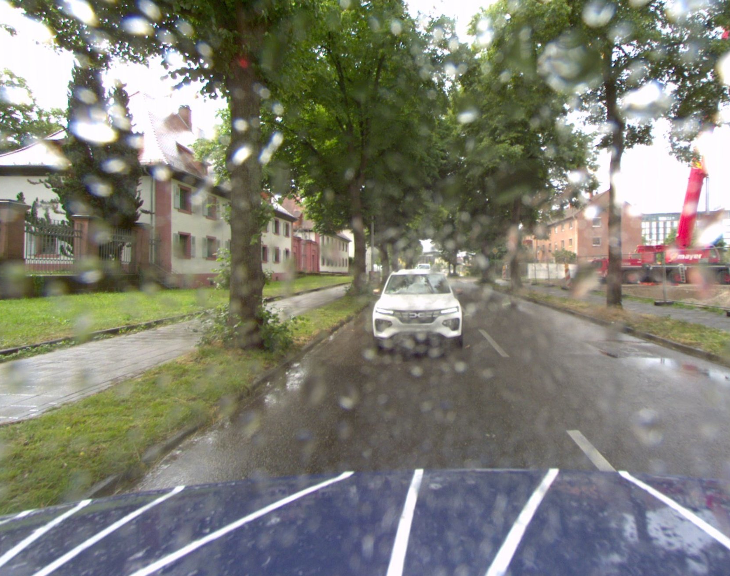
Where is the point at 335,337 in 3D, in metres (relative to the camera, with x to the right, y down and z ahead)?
(-0.60, 1.17, 9.80)

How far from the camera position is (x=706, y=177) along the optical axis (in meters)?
34.6

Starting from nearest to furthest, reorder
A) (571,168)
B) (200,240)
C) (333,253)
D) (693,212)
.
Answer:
1. (571,168)
2. (200,240)
3. (693,212)
4. (333,253)

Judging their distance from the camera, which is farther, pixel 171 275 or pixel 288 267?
pixel 288 267

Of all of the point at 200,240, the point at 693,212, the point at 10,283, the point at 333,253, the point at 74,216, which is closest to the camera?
the point at 10,283

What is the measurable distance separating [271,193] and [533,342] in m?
11.8

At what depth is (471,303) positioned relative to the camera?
1691cm

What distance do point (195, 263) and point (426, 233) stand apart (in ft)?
134

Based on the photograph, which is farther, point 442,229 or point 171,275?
point 442,229

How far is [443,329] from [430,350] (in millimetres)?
914

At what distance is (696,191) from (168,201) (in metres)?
45.5

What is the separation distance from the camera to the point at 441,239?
75.7 m

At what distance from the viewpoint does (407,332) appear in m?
6.73

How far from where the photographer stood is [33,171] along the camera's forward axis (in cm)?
2589

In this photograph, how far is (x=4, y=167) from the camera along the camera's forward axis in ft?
84.8

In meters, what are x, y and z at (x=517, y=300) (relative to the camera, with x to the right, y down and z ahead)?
(7.45, 0.63, 18.46)

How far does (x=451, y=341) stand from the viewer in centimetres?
680

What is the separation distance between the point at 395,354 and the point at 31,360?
5763 millimetres

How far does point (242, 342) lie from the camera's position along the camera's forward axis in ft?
21.8

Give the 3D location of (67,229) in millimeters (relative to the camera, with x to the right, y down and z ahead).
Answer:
(-14168, -2908, 21531)

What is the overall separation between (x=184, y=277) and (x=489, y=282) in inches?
920

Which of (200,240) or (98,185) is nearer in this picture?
(98,185)

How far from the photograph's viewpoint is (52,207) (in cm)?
2619
